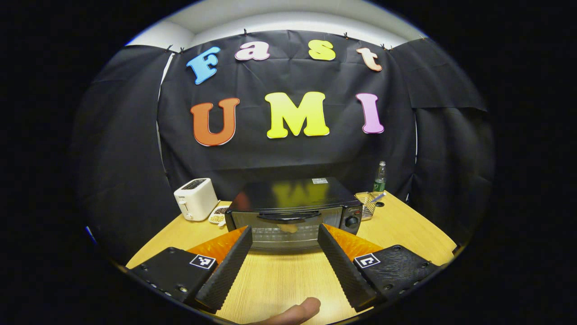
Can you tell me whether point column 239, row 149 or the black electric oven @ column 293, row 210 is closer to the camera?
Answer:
the black electric oven @ column 293, row 210
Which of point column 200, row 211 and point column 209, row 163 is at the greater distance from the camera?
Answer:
point column 209, row 163
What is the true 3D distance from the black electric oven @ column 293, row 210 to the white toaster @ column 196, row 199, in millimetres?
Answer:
430 mm
